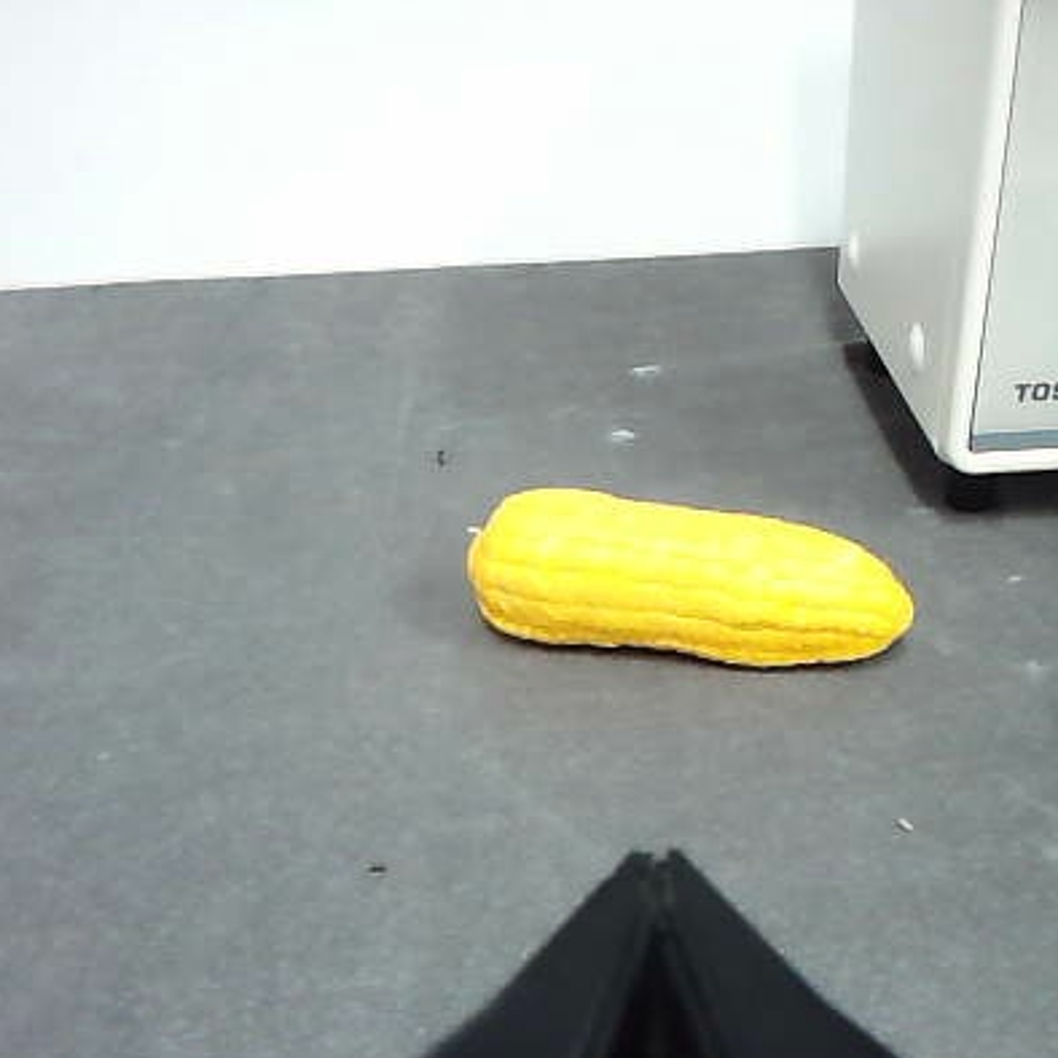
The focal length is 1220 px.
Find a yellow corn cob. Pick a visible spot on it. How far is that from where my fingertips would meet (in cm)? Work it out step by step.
Where the fingertips would meet: at (663, 939), depth ≈ 12.3 cm
Yellow corn cob: at (688, 575), depth ≈ 35.3 cm
Ahead = object depth - fingertip depth = 35.3 - 12.3 = 23.0 cm
Right of the fingertips ≈ 0.9 cm
Down from the fingertips ≈ -5.0 cm
Straight-line distance = √(ahead² + right² + down²) = √(23.0² + 0.9² + (-5.0)²) = 23.6 cm
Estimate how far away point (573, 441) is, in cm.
51.1
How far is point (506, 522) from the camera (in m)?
0.367
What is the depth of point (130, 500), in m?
0.475
